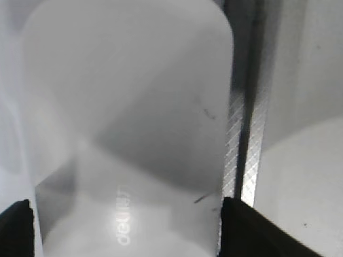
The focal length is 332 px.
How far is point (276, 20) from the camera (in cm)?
11.8
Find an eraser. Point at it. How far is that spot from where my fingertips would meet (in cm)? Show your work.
Where the fingertips would meet: pixel (125, 220), depth ~ 12.1 cm
Eraser: pixel (127, 156), depth ~ 10.0 cm
Ahead = object depth - fingertip depth = 10.0 - 12.1 = -2.1 cm
Right of the fingertips ~ 0.1 cm
Down from the fingertips ~ -2.4 cm
Straight-line distance = sqrt(ahead**2 + right**2 + down**2) = sqrt((-2.1)**2 + 0.1**2 + (-2.4)**2) = 3.2 cm
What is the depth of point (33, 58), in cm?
9.7
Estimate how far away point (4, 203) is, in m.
0.154
